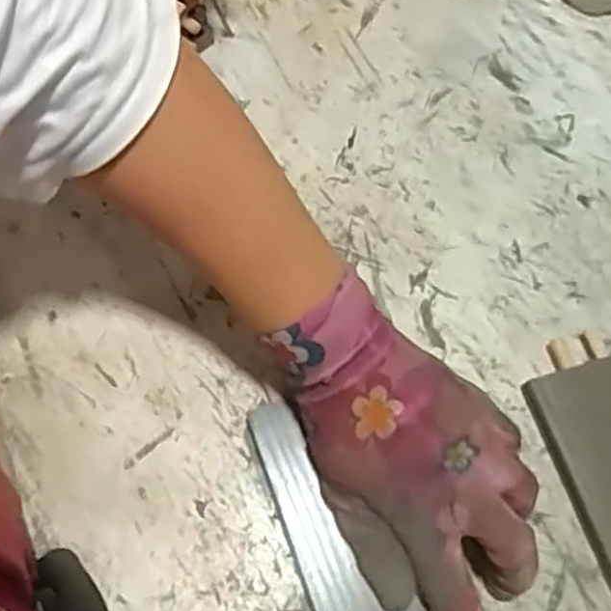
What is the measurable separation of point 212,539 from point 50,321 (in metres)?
0.15

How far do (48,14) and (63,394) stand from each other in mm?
222

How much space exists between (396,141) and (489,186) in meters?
0.07

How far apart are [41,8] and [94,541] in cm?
25.9

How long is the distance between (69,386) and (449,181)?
26.0 centimetres

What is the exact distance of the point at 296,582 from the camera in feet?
1.24

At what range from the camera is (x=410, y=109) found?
1.609 feet

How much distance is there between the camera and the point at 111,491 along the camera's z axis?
389 mm

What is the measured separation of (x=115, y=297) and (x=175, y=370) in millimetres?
59

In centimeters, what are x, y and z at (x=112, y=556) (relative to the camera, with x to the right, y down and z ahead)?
(-9.9, 12.7, 37.6)

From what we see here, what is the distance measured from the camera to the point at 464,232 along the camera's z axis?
0.46 metres

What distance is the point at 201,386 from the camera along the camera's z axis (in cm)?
41.2

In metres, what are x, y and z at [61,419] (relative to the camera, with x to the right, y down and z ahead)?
(-0.135, 0.062, 0.402)

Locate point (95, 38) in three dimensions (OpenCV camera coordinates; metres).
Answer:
(-0.077, -0.097, 0.262)

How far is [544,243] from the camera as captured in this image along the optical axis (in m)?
0.46

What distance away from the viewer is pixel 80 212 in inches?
17.76

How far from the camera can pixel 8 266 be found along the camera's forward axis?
0.44m

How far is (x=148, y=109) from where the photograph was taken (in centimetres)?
27.9
